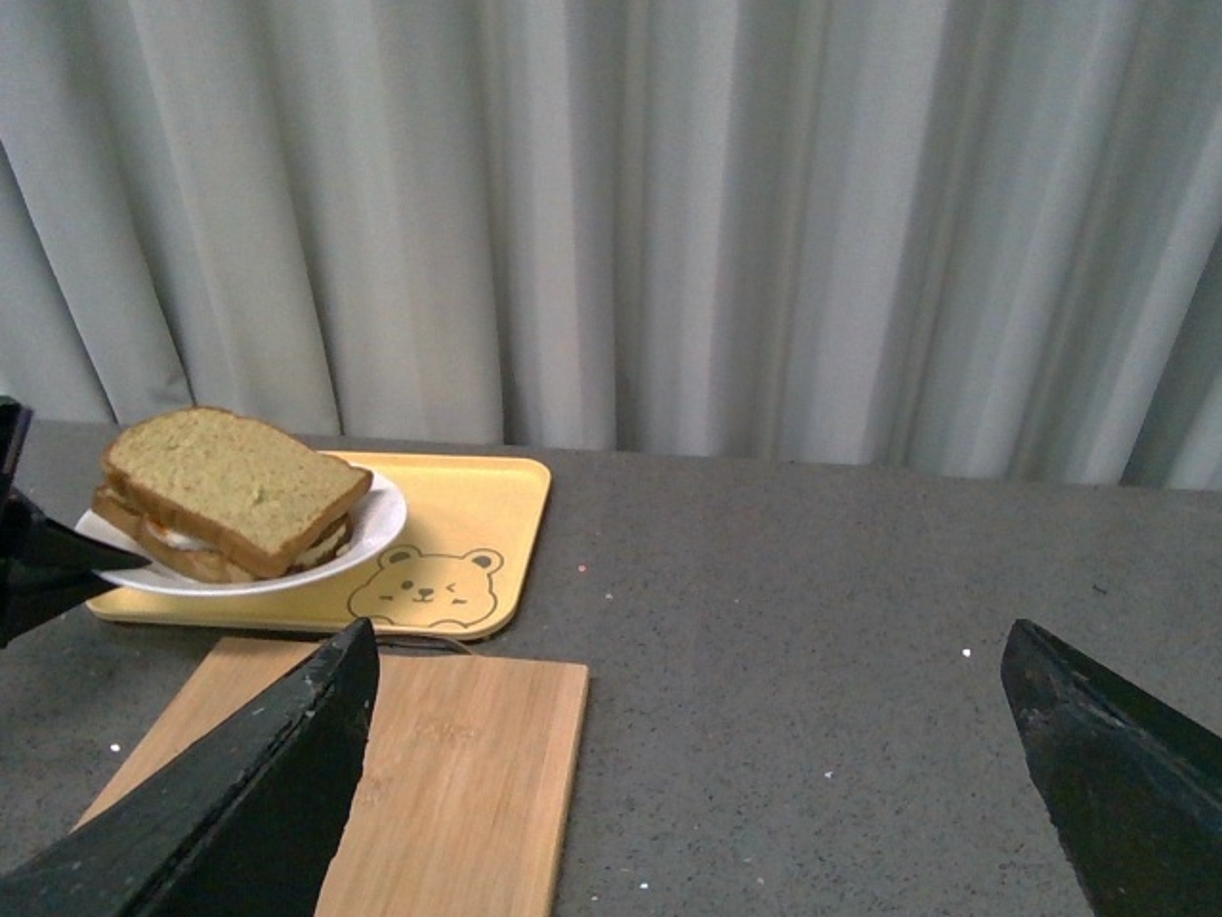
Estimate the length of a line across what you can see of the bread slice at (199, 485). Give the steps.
Actual size ≈ 14.5 cm
Opposite edges: (110, 443), (318, 541)
Size in pixels = √((318 - 110)² + (541 - 443)²) = 230 px
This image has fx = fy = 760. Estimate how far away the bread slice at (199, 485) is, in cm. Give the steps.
Distance from the camera = focal length × actual size / size in pixels = 760 × 14.5 / 230 = 47.9 cm
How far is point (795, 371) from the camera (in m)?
0.716
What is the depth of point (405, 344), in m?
0.694
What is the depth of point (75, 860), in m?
0.061
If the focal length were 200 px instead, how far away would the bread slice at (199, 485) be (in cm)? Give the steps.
Distance from the camera = focal length × actual size / size in pixels = 200 × 14.5 / 230 = 12.6 cm
